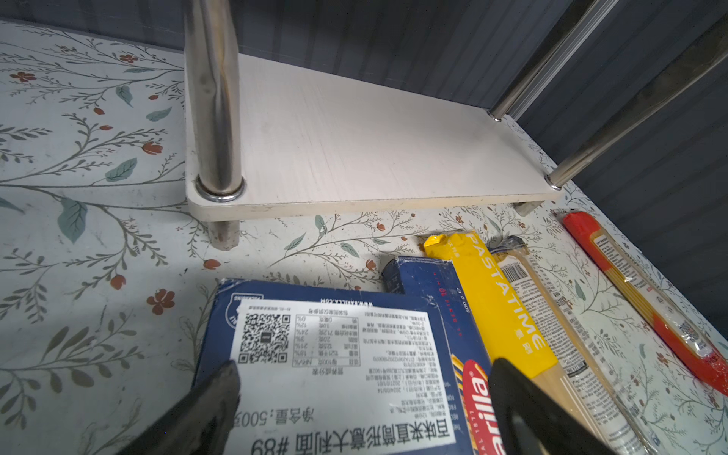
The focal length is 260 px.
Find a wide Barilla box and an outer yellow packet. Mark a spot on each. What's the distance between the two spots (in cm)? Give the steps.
Wide Barilla box: pixel (350, 383), depth ≈ 12.8 cm
Outer yellow packet: pixel (512, 335), depth ≈ 24.8 cm
Difference across the image ≈ 15.3 cm
Depth difference = 24.8 - 12.8 = 12.0 cm
Straight-line distance = √(difference across the image² + depth difference²) = √(15.3² + 12.0²) = 19.4 cm
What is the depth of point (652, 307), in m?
0.392
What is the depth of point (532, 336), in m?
0.254
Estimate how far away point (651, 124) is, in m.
0.551
